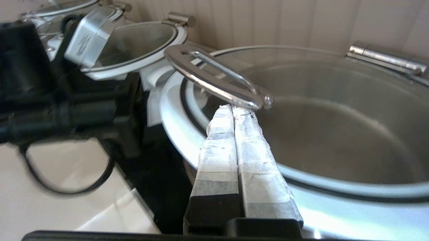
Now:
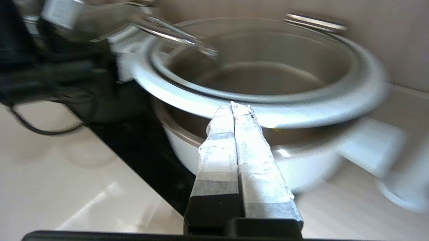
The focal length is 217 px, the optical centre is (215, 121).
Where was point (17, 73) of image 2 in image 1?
[33, 114]
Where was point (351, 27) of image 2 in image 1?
out of view
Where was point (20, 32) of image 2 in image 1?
[40, 70]
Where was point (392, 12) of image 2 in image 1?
out of view
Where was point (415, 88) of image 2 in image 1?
out of view
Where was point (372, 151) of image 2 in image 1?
out of view
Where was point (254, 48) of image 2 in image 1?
[304, 83]
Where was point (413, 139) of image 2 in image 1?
out of view
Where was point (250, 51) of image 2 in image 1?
[298, 86]
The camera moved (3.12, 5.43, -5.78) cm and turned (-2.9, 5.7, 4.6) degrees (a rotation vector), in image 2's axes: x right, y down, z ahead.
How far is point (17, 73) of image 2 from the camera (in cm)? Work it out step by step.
Same point in image 1: (33, 114)
Lens distortion: small
With the camera's turn undone = (33, 114) rotated by (2.9, -5.7, -4.6) degrees = (-8, 119)
Parallax in y = 119 - 73 = 46 px
Pixels from centre = 119 - 121 = -2 px
Depth = (focal length * move down - pixels from centre * move ahead) / parallax = (217 * 5.43 - (-2) * (-5.78)) / 46 = (1178.31 - 11.56) / 46 = 1166.75 / 46 = 25.4 cm
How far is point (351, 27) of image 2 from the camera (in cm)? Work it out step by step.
Same point in image 1: out of view, so can't triangulate
Depth by eye ~ 39.8 cm
